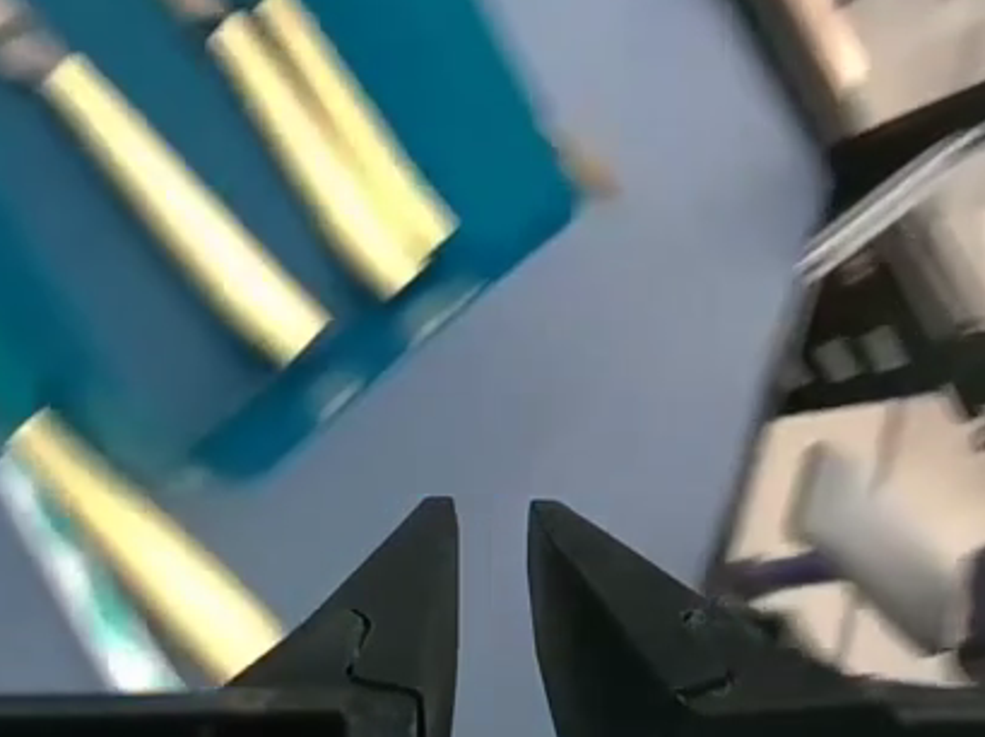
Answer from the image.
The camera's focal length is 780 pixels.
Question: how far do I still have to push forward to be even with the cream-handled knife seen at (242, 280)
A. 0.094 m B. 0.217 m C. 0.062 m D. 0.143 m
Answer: D

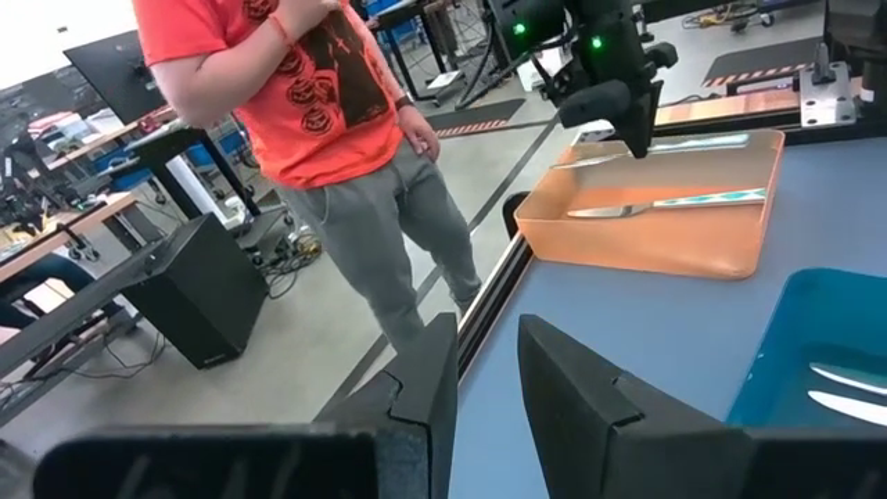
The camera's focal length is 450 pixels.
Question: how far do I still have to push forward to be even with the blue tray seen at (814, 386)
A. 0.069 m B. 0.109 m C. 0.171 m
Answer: C

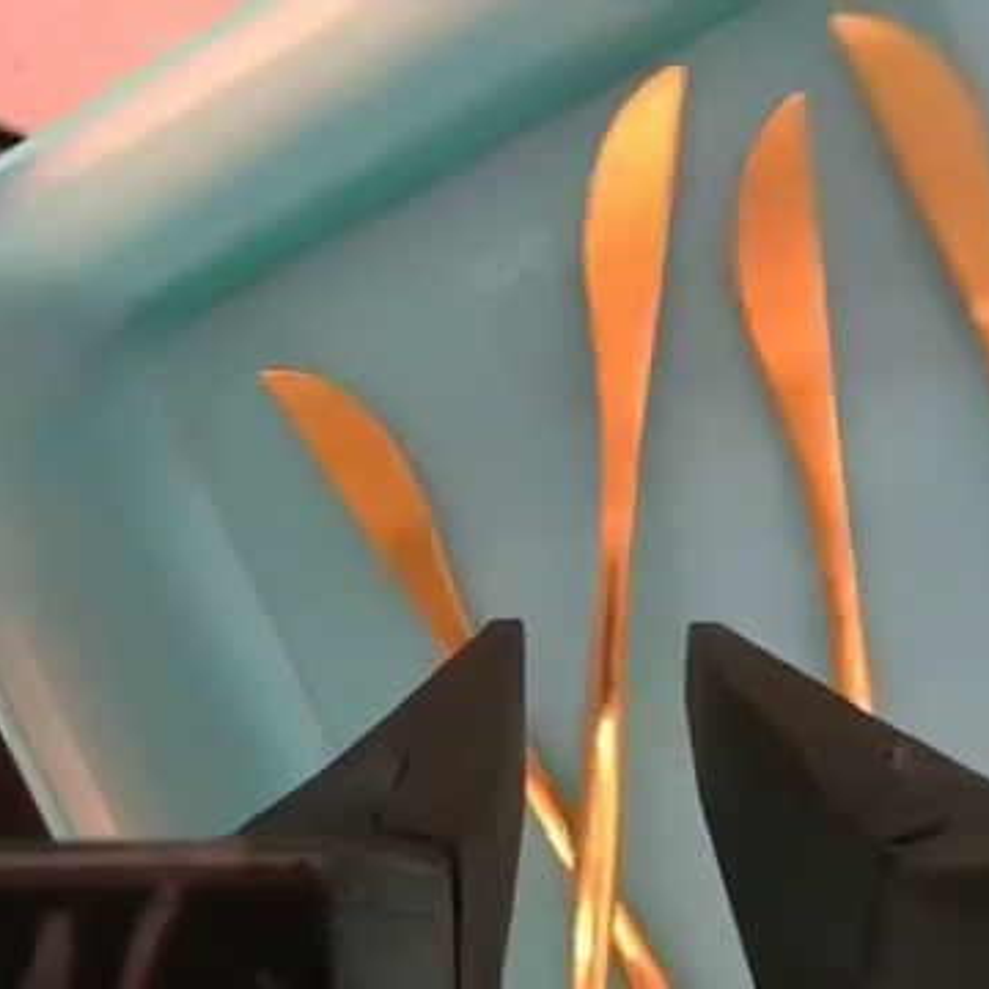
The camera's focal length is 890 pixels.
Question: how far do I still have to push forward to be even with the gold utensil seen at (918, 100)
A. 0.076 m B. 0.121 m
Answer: A

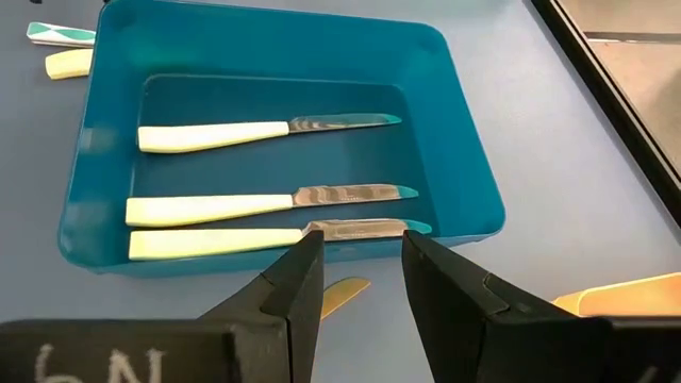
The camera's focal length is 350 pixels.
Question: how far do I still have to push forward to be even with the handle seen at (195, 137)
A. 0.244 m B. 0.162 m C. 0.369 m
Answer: B

